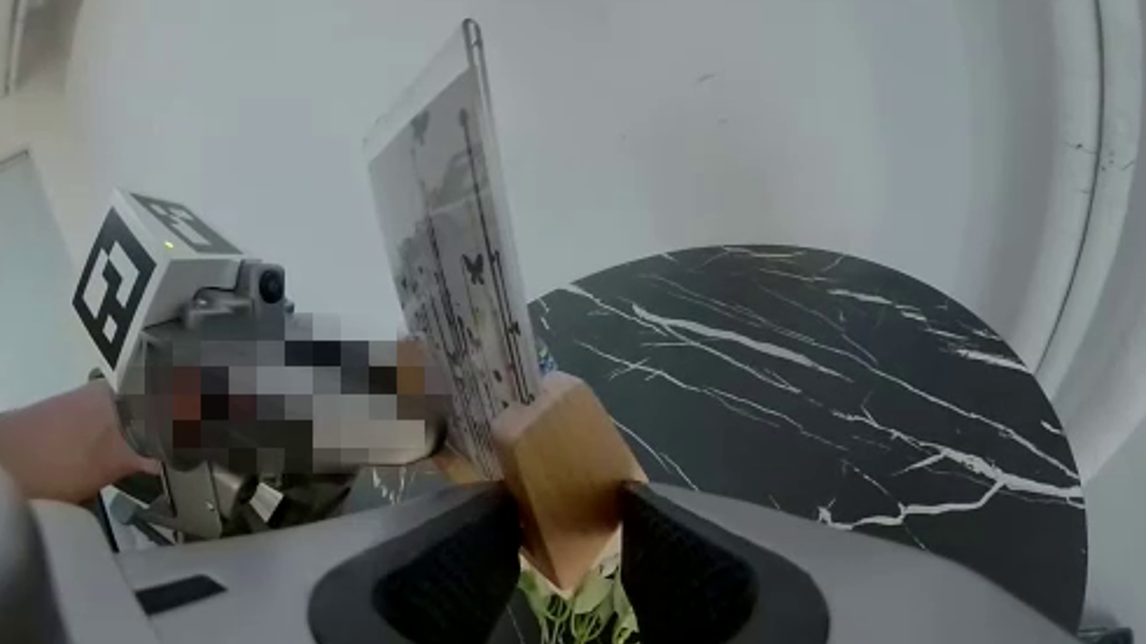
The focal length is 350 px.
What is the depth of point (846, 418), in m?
0.26
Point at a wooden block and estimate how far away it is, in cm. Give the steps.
Position in the image: (565, 460)
Edge pixels: (522, 505), (622, 440)
Size in pixels = sqrt((622 - 522)**2 + (505 - 440)**2) = 119 px
Real size ~ 3.6 cm
Distance = focal length * real size / size in pixels = 350 * 3.6 / 119 = 10.6 cm
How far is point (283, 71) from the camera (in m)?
0.54
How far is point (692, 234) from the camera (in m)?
0.62
